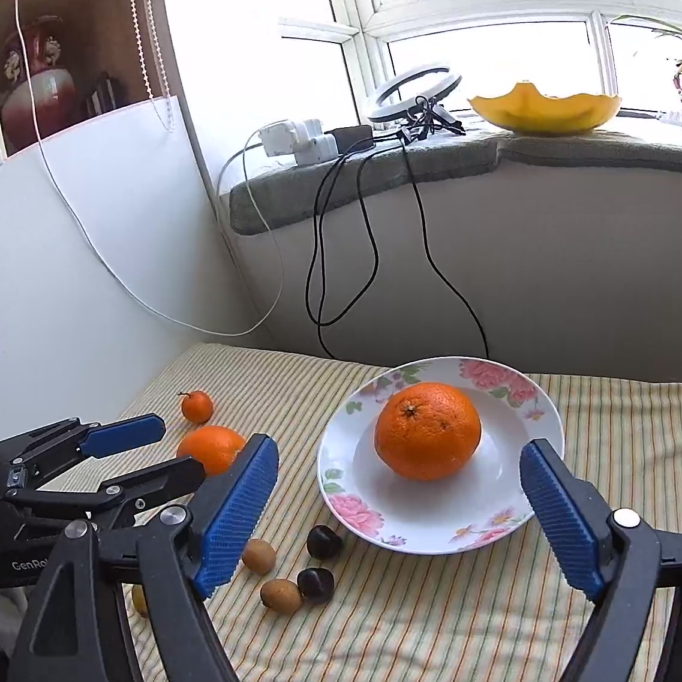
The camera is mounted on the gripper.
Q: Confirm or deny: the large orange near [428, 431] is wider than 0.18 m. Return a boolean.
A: false
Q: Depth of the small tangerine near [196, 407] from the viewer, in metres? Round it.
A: 0.36 m
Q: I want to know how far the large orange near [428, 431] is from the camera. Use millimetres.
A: 230 mm
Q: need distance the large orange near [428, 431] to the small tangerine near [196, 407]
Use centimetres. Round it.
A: 27 cm
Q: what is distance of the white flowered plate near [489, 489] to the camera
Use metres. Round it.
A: 0.24 m
